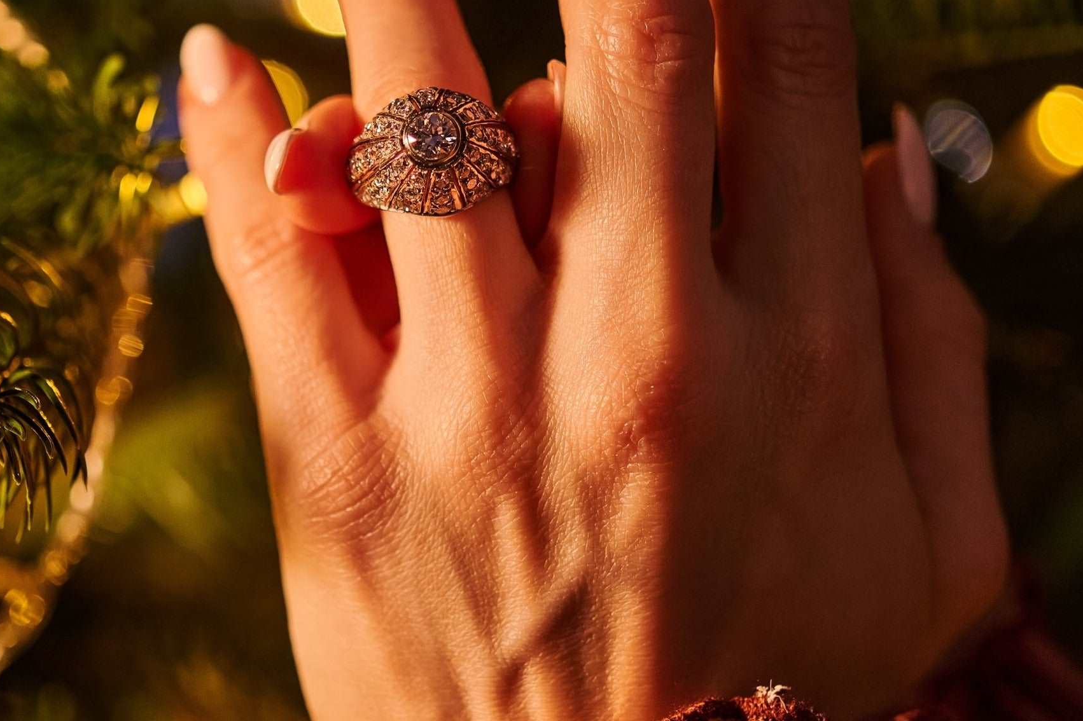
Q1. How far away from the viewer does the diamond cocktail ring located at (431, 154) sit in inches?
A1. Its depth is about 6.4 inches.

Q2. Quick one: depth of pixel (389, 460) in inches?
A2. I'd say 6.7 inches.

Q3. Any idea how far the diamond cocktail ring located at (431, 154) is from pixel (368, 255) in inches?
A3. approx 1.1 inches

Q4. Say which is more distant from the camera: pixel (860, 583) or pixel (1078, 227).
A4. It would be pixel (1078, 227).

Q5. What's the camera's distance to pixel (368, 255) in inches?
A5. About 7.4 inches from the camera.

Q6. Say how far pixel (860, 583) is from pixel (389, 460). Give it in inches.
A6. About 2.5 inches, straight-line.

